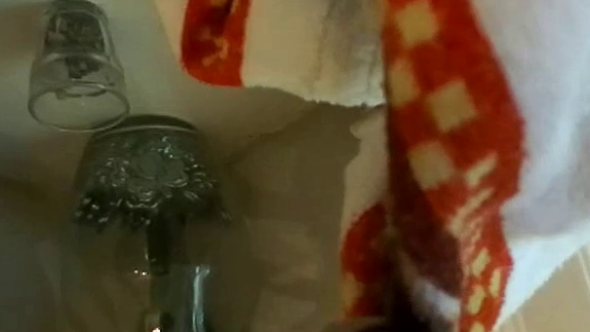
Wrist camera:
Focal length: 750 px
pixel [265, 268] z-depth	22.8 inches
pixel [158, 37] z-depth	18.9 inches
pixel [392, 245] z-depth	5.3 inches
pixel [38, 89] z-depth	16.9 inches
pixel [6, 156] z-depth	22.9 inches
pixel [290, 210] z-depth	22.7 inches
real distance pixel [290, 210] to pixel [158, 37]	6.6 inches
pixel [184, 28] camera distance	8.7 inches
